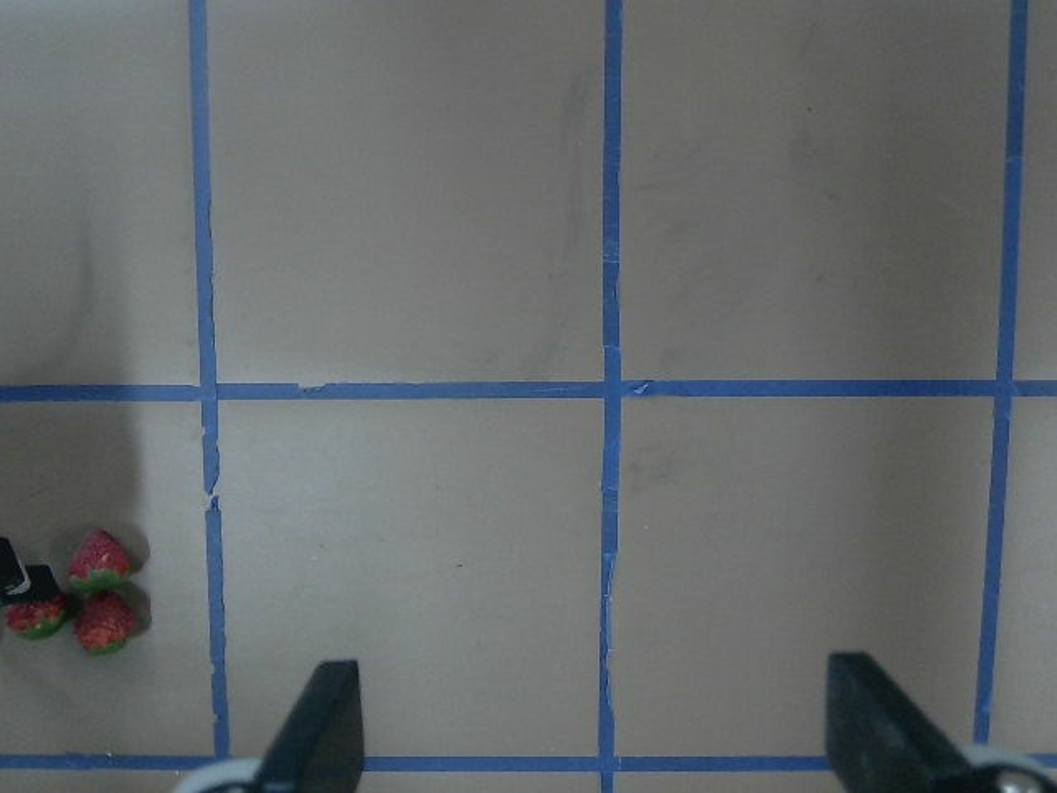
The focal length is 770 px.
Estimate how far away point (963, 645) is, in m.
0.474
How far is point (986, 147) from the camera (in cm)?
44.6
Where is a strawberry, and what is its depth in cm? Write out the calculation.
Location: (101, 565)
Endpoints: (79, 548), (116, 586)
Size in pixels = sqrt((116 - 79)**2 + (586 - 548)**2) = 53 px
Real size ~ 3.1 cm
Distance = focal length * real size / size in pixels = 770 * 3.1 / 53 = 45.0 cm
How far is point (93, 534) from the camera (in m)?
0.460
